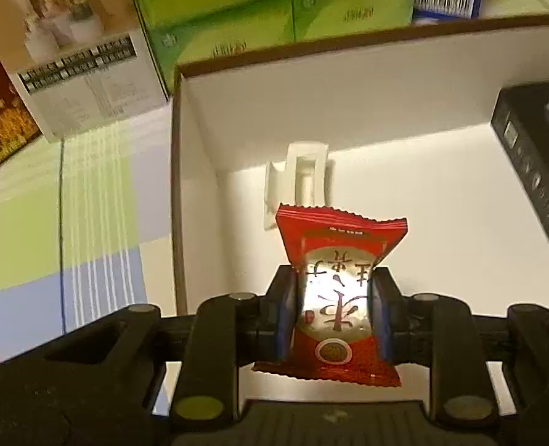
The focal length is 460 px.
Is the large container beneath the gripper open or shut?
Open at the top

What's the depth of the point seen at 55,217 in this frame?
approx. 37.8 cm

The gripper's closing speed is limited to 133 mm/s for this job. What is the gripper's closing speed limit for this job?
The closing speed limit is 133 mm/s.

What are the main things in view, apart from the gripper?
Snack packet, open box, white plastic piece, green boxes, checked tablecloth

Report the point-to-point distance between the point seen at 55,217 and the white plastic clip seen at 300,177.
approx. 22.2 cm

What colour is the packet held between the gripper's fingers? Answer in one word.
Red

